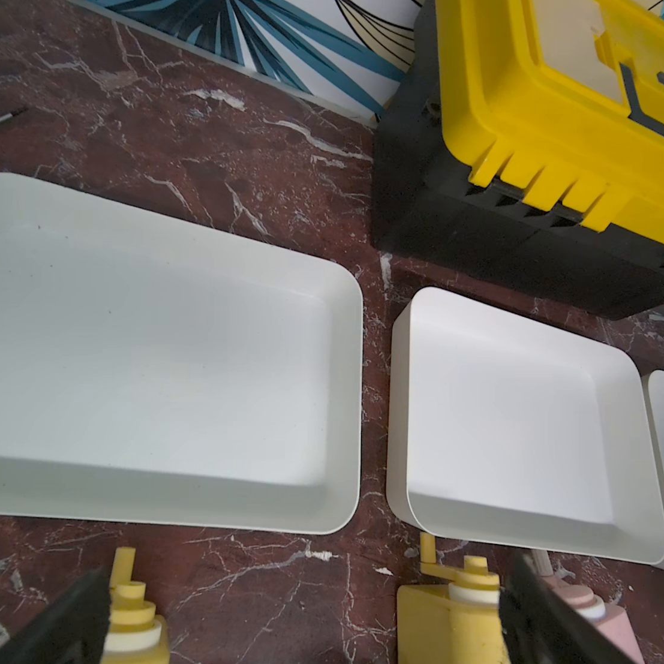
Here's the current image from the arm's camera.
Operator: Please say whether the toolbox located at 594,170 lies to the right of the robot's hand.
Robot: Yes
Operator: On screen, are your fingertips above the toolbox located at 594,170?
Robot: No
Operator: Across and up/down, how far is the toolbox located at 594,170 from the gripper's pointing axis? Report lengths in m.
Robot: right 0.193, up 0.072
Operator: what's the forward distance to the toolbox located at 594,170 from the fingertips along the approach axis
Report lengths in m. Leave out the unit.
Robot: 0.228
